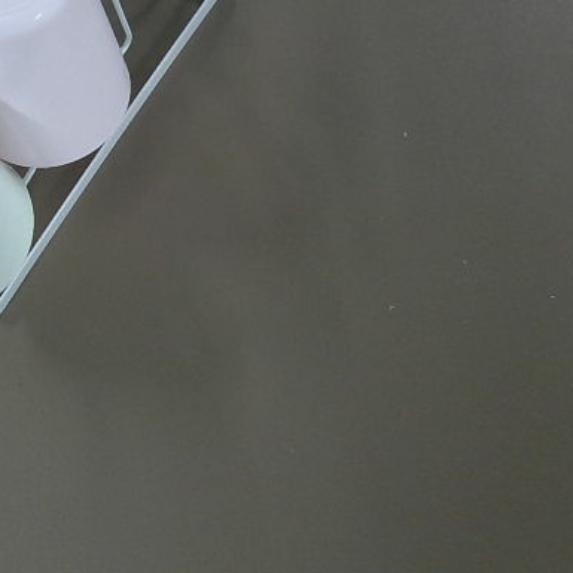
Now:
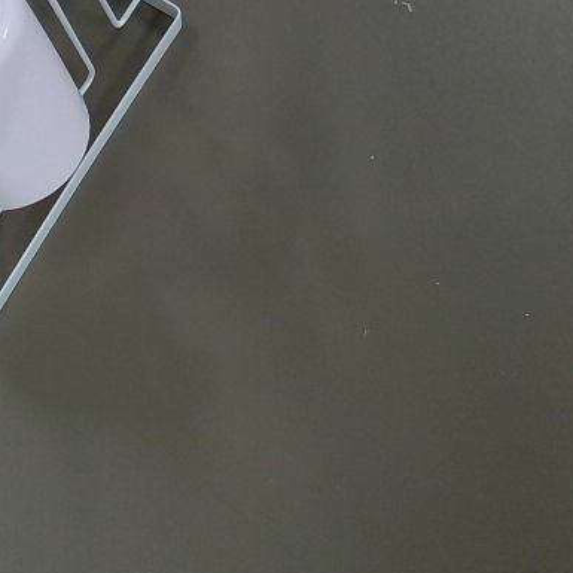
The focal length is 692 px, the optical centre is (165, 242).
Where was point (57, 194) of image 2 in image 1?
[92, 156]
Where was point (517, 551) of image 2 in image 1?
[530, 528]
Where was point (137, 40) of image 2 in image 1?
[175, 8]
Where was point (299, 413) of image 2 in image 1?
[321, 383]
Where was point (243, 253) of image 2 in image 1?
[272, 224]
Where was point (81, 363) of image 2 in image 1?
[106, 326]
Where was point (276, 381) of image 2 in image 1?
[299, 352]
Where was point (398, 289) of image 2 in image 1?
[424, 266]
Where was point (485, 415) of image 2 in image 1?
[506, 394]
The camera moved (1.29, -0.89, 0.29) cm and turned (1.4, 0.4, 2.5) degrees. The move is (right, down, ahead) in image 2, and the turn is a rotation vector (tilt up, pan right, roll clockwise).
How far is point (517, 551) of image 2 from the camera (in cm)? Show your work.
In image 1: (530, 528)
Lens distortion: small
Corrected for the turn = (530, 528) rotated by (-1.4, -0.4, -2.5) degrees = (540, 531)
Disparity in x = 540 - 517 = 23 px
Pixels from centre = 540 - 165 = 375 px
Depth = (focal length * move right - pixels from centre * move ahead) / disparity = (692 * 1.29 - 375 * 0.29) / 23 = (892.68 - 108.75) / 23 = 783.93 / 23 = 34.1 cm
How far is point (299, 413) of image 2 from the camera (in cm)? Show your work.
In image 1: (321, 383)
Lens distortion: small
Corrected for the turn = (321, 383) rotated by (-1.4, -0.4, -2.5) degrees = (323, 394)
Disparity in x = 323 - 299 = 24 px
Pixels from centre = 323 - 165 = 158 px
Depth = (focal length * move right - pixels from centre * move ahead) / disparity = (692 * 1.29 - 158 * 0.29) / 24 = (892.68 - 45.82) / 24 = 846.86 / 24 = 35.3 cm
